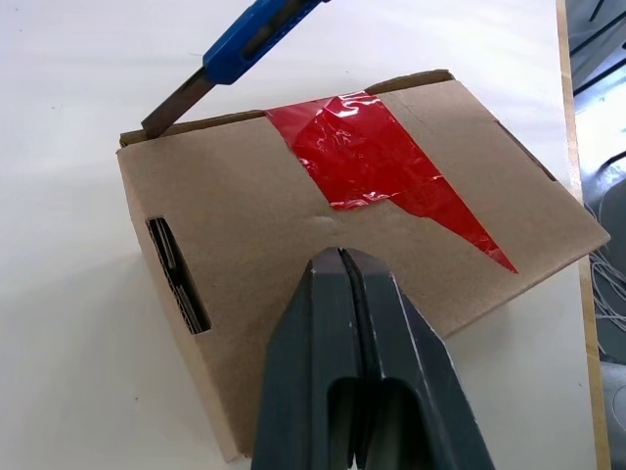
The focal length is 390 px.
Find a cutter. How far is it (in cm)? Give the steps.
Location: (255, 32)
Opposite edges: (215, 43), (242, 73)
Size in pixels = sqrt((242 - 215)^2 + (73 - 43)^2) = 40 px
Actual size ≈ 1.1 cm
Depth = focal length * actual size / size in pixels = 390 * 1.1 / 40 = 10.7 cm
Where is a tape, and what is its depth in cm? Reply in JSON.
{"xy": [378, 162], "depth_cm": 13.9}
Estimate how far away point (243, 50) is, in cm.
10.7
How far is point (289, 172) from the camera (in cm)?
12.5
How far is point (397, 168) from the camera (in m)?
0.139
